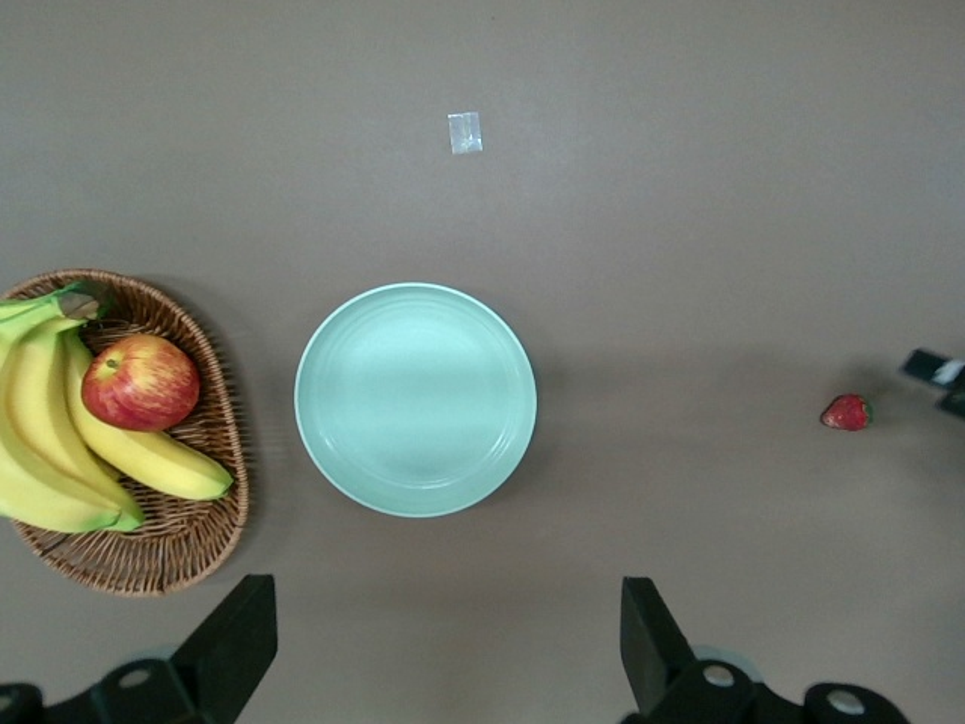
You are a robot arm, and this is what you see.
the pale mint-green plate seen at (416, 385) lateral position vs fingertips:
left: 5.0 centimetres
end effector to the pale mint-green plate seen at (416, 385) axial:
33.5 centimetres
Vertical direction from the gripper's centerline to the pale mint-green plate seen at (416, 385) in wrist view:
up
